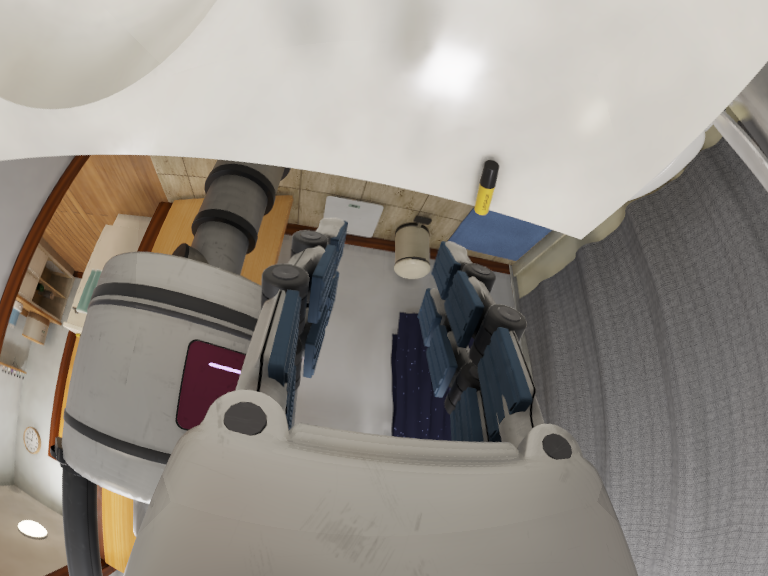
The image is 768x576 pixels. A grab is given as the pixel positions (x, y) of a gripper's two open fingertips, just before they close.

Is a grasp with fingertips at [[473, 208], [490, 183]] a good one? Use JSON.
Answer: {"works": false, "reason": "finger_hits_object"}

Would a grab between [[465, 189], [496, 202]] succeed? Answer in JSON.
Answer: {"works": true}

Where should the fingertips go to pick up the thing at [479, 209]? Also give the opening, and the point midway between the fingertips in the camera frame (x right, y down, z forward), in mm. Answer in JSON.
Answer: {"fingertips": [[466, 184], [502, 186]], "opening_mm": 37, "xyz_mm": [100, -102, 292]}

